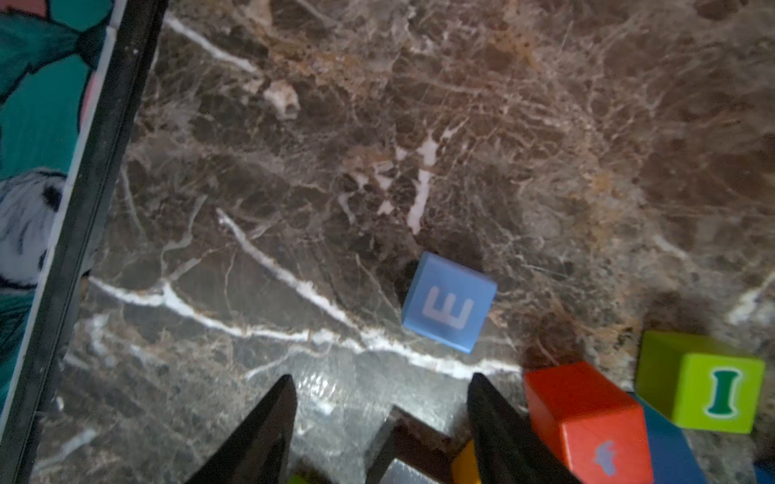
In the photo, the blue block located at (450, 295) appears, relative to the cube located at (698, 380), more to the left.
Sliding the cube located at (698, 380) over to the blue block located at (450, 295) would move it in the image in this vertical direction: up.
